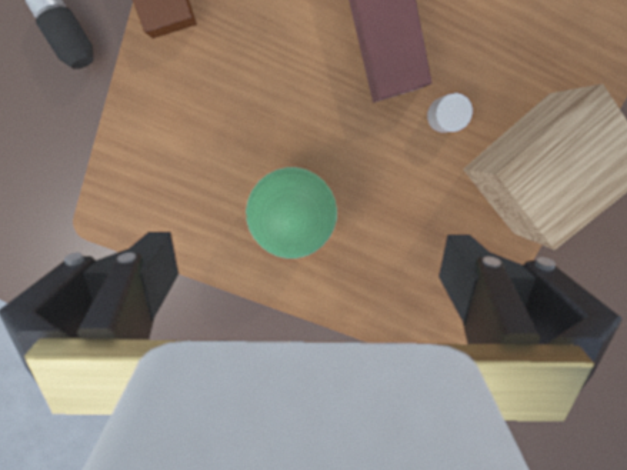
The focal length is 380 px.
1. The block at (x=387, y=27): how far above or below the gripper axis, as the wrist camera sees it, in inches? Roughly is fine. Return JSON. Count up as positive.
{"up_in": 3}
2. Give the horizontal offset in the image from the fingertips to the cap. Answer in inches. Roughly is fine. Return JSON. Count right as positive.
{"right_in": 3}
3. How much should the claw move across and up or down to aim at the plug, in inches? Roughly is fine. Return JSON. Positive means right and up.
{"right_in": -6, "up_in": 3}
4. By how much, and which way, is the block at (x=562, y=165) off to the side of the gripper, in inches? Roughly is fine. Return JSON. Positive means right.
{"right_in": 6}
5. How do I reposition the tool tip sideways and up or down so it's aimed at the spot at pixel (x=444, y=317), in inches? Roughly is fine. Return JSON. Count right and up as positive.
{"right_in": 4, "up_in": -5}
